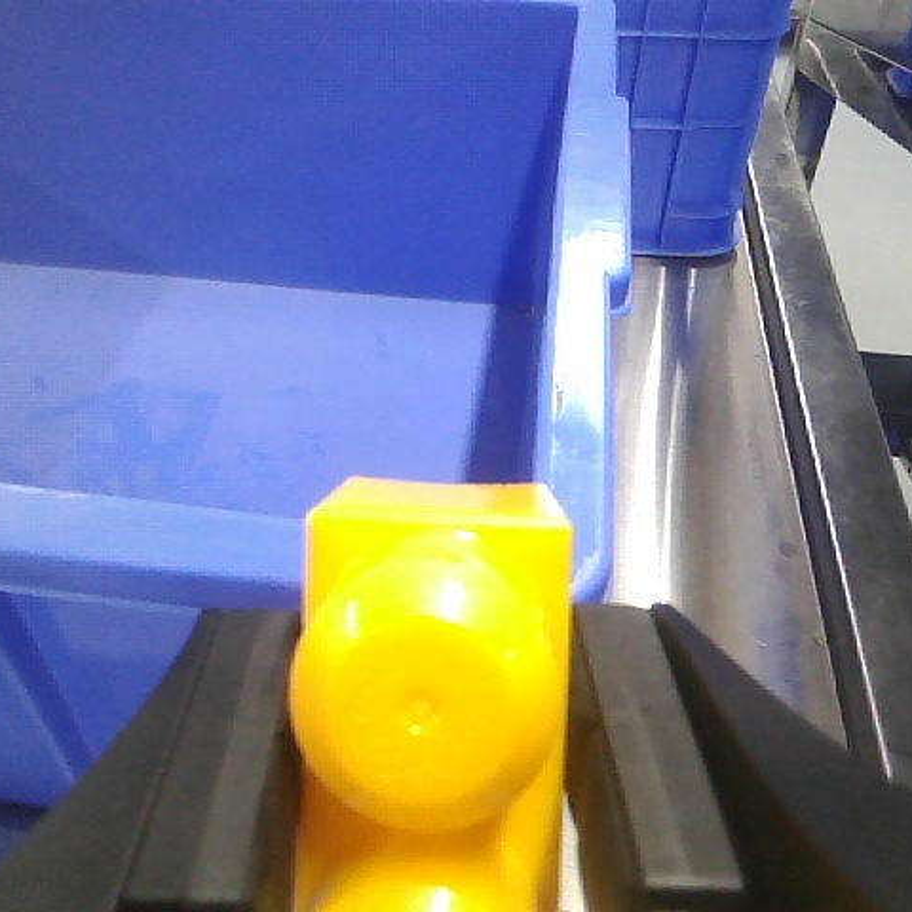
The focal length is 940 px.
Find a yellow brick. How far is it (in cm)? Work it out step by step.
Position in the image: (432, 705)
Edge pixels: (288, 693), (568, 703)
Size in pixels = √((568 - 288)² + (703 - 693)²) = 280 px
True size ≈ 2.7 cm
Depth = focal length × true size / size in pixels = 940 × 2.7 / 280 = 9.1 cm
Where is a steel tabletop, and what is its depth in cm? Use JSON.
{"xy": [721, 477], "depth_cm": 44.5}
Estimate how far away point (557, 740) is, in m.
0.090
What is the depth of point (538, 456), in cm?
20.1
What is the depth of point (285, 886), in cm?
8.6
